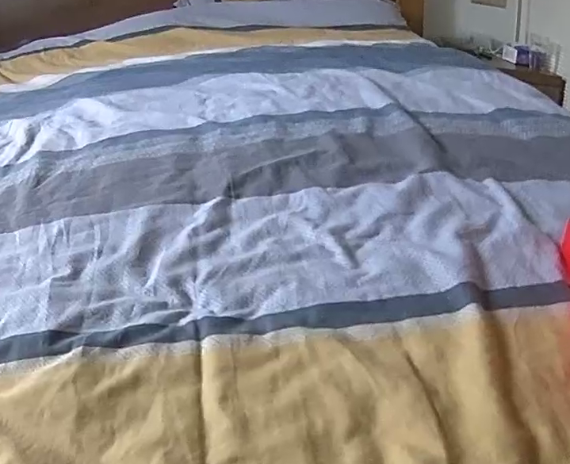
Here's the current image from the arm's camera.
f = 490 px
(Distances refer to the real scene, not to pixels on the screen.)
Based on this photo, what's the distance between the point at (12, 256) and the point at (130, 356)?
21.5 centimetres.
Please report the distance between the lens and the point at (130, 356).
32.0 centimetres.
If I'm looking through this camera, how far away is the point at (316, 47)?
127.1 centimetres.
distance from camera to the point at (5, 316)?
35.7 centimetres.
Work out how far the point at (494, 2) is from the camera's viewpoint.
187.5 centimetres.
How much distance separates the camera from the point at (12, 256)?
43.8 centimetres.
